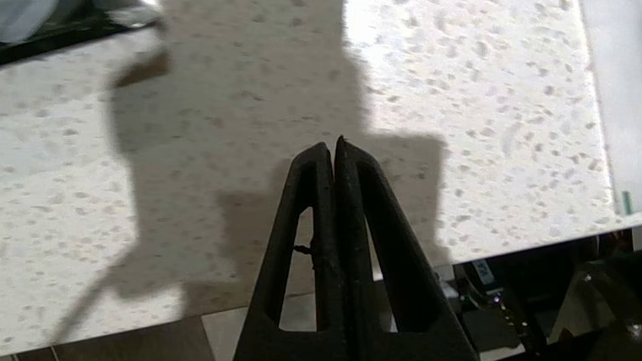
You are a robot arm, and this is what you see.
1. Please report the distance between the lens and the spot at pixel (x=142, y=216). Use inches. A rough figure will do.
About 9 in.
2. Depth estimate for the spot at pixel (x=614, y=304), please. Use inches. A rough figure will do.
About 15 in.
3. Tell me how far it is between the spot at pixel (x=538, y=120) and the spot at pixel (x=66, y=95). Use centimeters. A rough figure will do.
About 18 cm.
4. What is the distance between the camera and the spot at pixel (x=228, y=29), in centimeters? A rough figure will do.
About 20 cm.
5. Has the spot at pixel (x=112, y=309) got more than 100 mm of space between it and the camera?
Yes.
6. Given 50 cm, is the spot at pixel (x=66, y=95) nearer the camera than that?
Yes.
